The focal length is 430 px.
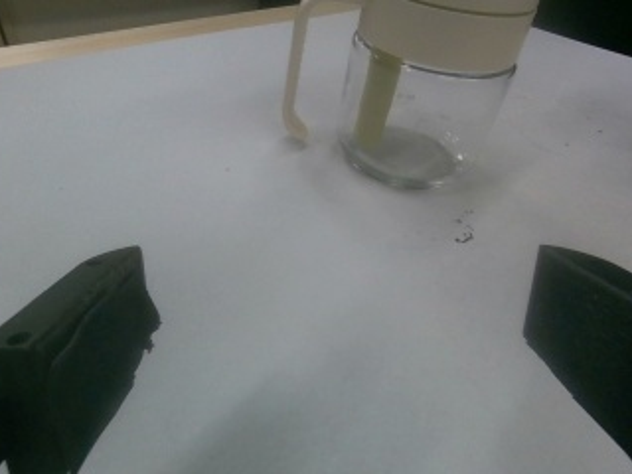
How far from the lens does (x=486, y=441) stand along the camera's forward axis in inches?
5.76

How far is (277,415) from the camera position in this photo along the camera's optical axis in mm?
142

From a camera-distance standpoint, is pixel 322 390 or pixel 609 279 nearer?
pixel 609 279

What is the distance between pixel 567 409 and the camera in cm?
16.0

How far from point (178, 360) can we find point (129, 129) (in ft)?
0.539

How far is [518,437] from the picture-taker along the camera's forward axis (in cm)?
14.9

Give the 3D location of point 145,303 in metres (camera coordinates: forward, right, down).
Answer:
(0.088, -0.036, 0.014)

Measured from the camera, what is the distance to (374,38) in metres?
0.204

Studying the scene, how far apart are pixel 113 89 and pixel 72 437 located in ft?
0.913

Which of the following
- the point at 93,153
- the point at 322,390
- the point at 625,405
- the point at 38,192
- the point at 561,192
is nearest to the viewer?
the point at 625,405

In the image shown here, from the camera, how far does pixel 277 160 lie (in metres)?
0.250

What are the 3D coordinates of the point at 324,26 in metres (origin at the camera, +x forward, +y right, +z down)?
(0.437, 0.008, -0.215)

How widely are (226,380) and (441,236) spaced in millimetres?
130

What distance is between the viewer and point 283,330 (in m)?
0.166

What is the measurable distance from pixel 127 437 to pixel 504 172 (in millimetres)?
251

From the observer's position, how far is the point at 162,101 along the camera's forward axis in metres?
0.283

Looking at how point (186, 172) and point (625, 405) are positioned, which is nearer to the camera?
point (625, 405)

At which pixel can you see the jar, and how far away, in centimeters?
[413,119], 21.6 centimeters
